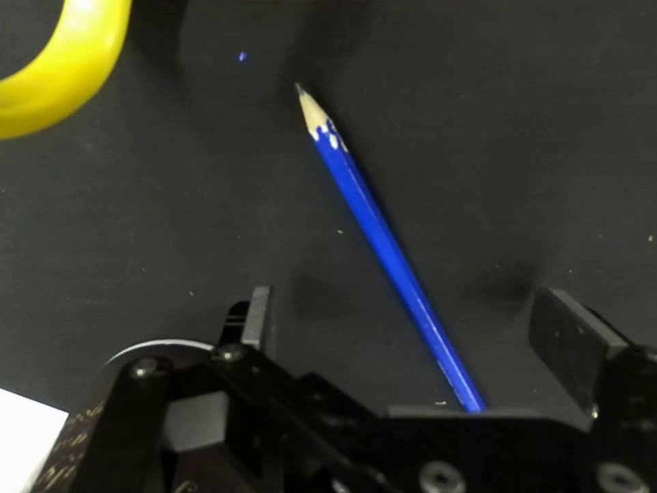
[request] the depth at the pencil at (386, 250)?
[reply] approximately 0.156 meters
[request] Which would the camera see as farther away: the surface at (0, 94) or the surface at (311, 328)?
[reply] the surface at (311, 328)
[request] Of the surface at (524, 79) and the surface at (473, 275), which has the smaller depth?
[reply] the surface at (524, 79)
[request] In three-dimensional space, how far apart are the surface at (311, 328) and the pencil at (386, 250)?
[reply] approximately 0.045 meters
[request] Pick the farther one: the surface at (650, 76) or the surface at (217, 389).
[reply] the surface at (650, 76)
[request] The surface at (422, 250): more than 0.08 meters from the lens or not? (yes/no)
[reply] yes
